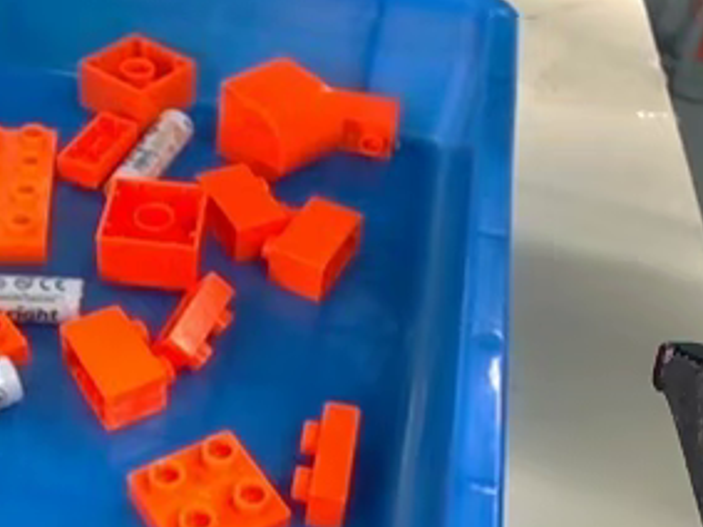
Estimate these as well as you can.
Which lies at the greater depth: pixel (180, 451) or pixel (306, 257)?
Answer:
pixel (306, 257)
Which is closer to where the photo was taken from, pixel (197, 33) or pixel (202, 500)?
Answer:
pixel (202, 500)
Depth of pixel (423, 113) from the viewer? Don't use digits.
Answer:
thirty-seven centimetres
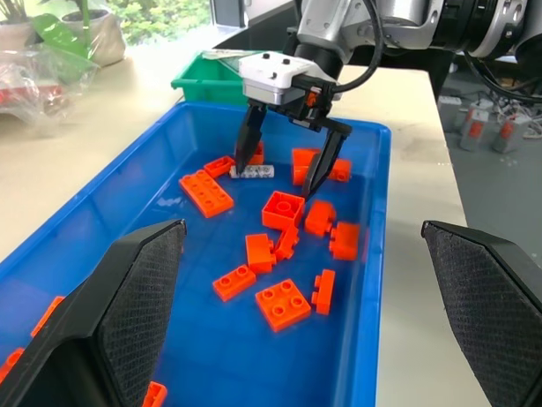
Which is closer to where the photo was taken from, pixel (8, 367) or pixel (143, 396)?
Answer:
pixel (143, 396)
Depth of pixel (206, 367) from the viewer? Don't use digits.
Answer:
twenty-two centimetres
